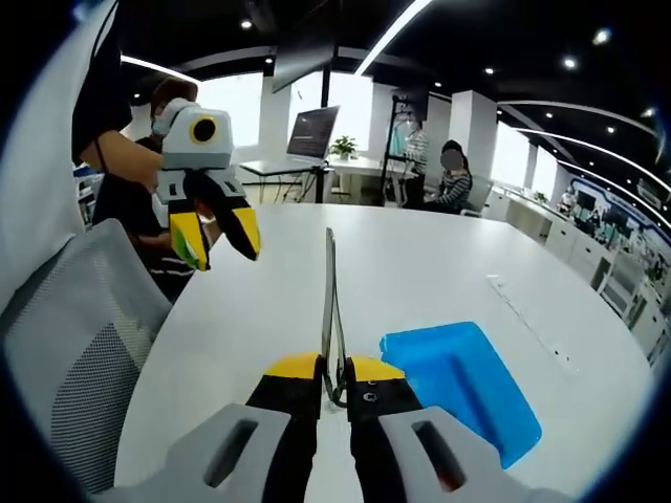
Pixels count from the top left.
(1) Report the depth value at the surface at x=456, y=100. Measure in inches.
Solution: From where the picture was taken, the surface at x=456, y=100 is about 122.4 inches away.
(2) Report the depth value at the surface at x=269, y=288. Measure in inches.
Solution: From where the picture was taken, the surface at x=269, y=288 is about 12.8 inches away.
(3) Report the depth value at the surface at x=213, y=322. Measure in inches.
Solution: From where the picture was taken, the surface at x=213, y=322 is about 9.8 inches away.
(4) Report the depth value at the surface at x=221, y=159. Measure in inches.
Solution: From where the picture was taken, the surface at x=221, y=159 is about 7.6 inches away.
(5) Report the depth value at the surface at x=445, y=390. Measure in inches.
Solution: From where the picture was taken, the surface at x=445, y=390 is about 7.3 inches away.
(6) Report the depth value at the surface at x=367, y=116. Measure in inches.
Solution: From where the picture was taken, the surface at x=367, y=116 is about 146.9 inches away.
